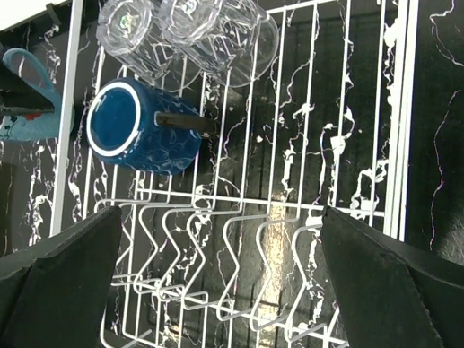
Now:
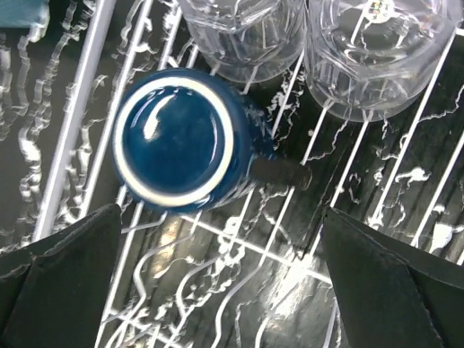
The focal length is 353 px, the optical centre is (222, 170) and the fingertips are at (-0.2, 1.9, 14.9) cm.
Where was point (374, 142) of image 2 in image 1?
[271, 97]
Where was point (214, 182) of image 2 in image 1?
[134, 130]
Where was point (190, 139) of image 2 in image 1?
[121, 115]
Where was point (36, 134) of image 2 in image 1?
[75, 177]
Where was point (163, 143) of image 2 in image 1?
[110, 123]
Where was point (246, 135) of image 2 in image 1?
[148, 102]
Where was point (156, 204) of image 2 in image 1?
[110, 156]
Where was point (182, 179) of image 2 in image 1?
[121, 137]
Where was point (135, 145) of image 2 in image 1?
[97, 130]
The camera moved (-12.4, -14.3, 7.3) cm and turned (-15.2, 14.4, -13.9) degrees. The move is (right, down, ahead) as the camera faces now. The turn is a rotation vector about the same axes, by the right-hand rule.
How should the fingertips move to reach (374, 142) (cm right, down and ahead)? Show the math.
In image 1: (271, 97)
Lens distortion: small
With the camera's turn undone = (271, 97) rotated by (15.2, -14.4, 13.9) degrees = (212, -3)
Disparity in x = 212 - 374 = -162 px
Pixels from centre = 212 - 222 = -10 px
Depth = (focal length * move right - pixels from centre * move ahead) / disparity = (353 * (-12.4) - (-10) * 7.3) / (-162) = (-4377.2 - (-73)) / (-162) = -4304.2 / (-162) = 26.6 cm
Right of the camera: about 11.6 cm
Down from the camera: about -2.2 cm
From the fingertips = (right, down, depth) - fingertips = (11.6, -2.2, 26.6) - (-0.2, 1.9, 14.9) = (11.8, -4.1, 11.7) cm
Would the fingertips close on that exact spot? no
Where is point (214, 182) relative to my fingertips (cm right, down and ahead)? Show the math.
In image 1: (134, 130)
Lens distortion: small
With the camera's turn undone = (134, 130) rotated by (15.2, -14.4, 13.9) degrees = (47, -16)
Disparity in y = -16 - 182 = -198 px
Pixels from centre = -16 - 170 = -186 px
Depth = (focal length * move down - pixels from centre * move ahead) / disparity = (353 * (-14.3) - (-186) * 7.3) / (-198) = (-5047.9 - (-1357.8)) / (-198) = -3690.1 / (-198) = 18.6 cm
Right of the camera = (x - centre x) * depth / focal length = (214 - 222) * 18.6 / 353 = -0.4 cm
Down from the camera = (y - centre y) * depth / focal length = (182 - 170) * 18.6 / 353 = 0.6 cm
From the fingertips = (right, down, depth) - fingertips = (-0.4, 0.6, 18.6) - (-0.2, 1.9, 14.9) = (-0.2, -1.3, 3.7) cm
Would the fingertips close on that exact spot? no
